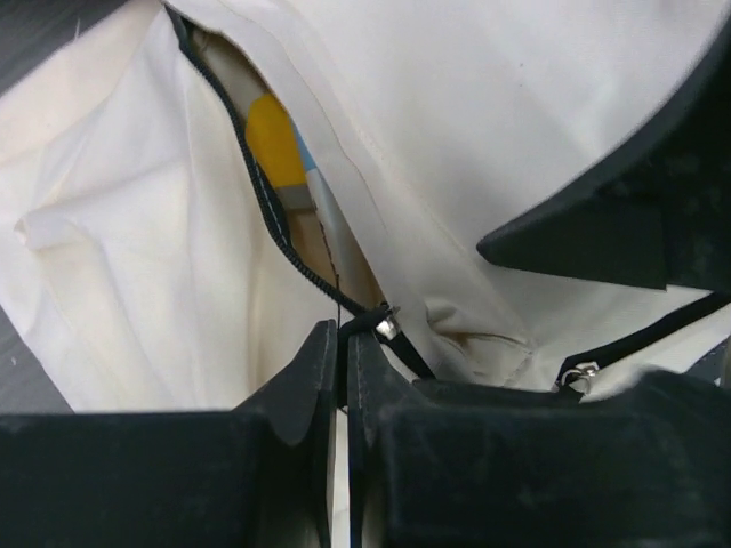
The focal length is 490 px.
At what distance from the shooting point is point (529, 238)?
0.522 feet

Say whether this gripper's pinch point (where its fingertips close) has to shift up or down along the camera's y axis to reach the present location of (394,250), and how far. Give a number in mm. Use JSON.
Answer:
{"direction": "up", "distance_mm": 28}

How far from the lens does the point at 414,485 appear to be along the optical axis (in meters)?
0.04

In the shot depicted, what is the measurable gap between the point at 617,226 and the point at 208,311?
157 mm

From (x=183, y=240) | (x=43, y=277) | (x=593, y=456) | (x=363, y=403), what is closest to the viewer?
(x=593, y=456)

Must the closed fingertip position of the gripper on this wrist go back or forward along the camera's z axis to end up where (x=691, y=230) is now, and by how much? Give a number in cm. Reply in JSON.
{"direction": "back", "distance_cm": 2.0}

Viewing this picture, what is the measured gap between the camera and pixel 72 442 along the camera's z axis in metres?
0.03

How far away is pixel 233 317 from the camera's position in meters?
0.21

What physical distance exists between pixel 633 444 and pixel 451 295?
160 millimetres

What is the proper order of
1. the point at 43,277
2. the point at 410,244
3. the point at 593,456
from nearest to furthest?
the point at 593,456 → the point at 410,244 → the point at 43,277

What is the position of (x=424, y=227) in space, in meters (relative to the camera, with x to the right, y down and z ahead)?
(0.024, -0.019, 0.201)

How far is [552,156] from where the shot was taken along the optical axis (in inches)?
8.58

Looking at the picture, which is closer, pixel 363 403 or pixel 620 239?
pixel 363 403

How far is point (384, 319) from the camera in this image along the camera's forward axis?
0.15m

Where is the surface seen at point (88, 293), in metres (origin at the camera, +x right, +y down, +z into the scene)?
(-0.139, 0.010, 0.242)

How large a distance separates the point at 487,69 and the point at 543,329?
117 millimetres

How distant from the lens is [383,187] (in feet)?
0.66

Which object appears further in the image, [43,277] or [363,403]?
[43,277]

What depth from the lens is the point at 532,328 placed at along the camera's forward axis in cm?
20.3

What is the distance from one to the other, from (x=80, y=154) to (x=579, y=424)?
0.910 feet

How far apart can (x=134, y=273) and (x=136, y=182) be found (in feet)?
0.14

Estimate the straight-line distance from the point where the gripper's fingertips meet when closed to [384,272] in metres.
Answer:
0.04

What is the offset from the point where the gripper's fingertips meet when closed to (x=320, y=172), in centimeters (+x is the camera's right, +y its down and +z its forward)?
(-0.9, -5.7, 4.0)

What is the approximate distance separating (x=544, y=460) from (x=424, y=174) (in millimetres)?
195

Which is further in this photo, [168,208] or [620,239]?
[168,208]

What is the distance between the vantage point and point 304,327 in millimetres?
204

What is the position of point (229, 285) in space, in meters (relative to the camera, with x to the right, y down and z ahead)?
(-0.058, 0.005, 0.207)
